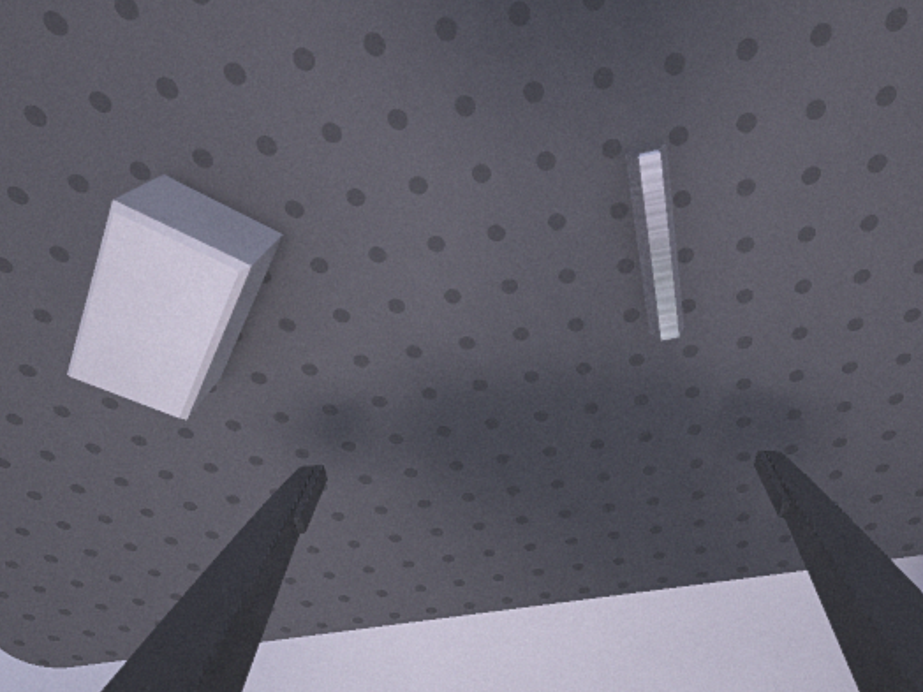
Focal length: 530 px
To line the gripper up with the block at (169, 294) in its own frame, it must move 4.3 centimeters up.
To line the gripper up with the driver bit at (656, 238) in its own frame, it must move 5.0 centimeters up.
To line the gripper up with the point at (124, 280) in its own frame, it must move 4.6 centimeters up.
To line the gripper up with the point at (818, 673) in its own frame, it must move 16.5 centimeters down.
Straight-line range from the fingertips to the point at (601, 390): 3.3 centimeters.
